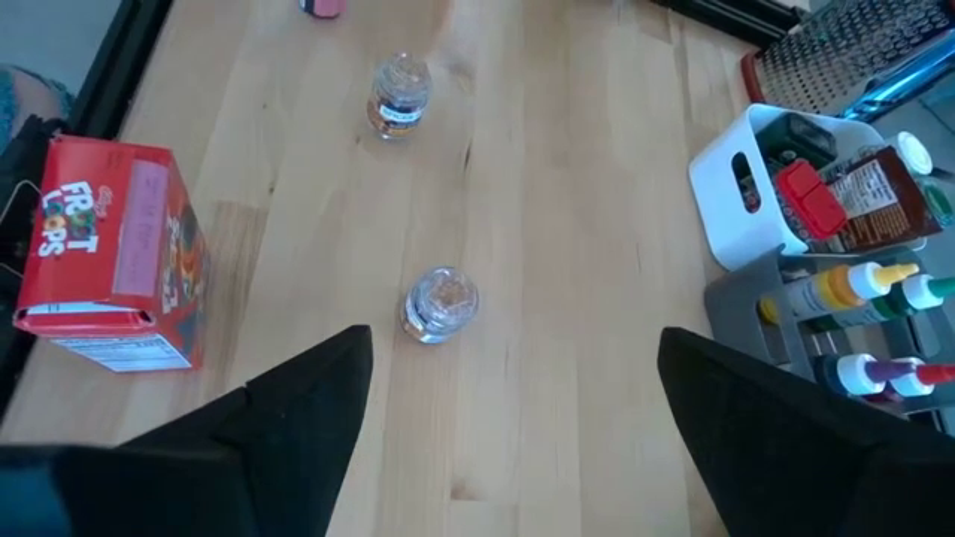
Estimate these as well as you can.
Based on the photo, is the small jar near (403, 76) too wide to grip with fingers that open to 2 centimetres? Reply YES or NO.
YES
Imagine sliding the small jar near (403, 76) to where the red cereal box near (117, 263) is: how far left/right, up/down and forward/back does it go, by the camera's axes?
Left: 7.9 centimetres / down: 12.8 centimetres / back: 15.9 centimetres
